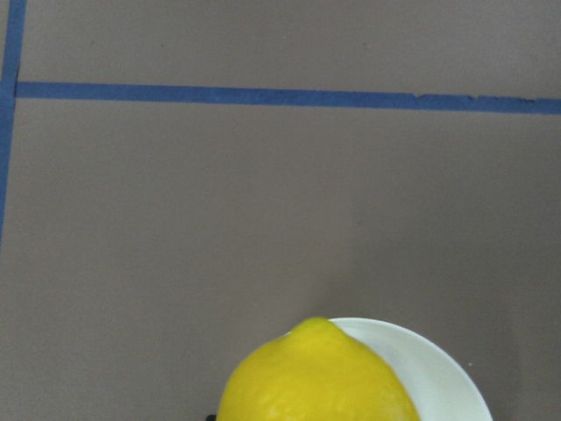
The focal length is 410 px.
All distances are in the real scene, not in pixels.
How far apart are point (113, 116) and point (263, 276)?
0.135 meters

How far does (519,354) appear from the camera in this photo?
22.7cm

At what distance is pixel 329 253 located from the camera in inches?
9.38

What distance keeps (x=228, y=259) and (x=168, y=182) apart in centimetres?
5.9

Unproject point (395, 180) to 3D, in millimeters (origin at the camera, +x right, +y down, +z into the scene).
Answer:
(68, -19, 241)

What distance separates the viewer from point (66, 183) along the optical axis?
0.246 meters

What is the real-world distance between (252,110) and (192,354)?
15.0 centimetres

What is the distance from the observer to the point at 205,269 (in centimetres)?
24.0

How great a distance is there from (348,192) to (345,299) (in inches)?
2.46

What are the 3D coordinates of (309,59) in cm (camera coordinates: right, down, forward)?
(1.8, -9.5, 25.3)

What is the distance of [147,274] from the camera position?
9.45 inches

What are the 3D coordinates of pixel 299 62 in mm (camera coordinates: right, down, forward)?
(12, -93, 253)

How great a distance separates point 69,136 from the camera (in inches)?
9.83

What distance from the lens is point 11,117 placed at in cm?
25.1

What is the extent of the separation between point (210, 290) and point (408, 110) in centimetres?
15.9

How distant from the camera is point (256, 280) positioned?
0.239 metres

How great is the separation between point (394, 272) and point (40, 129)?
0.755 feet

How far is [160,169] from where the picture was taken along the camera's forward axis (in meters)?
0.247
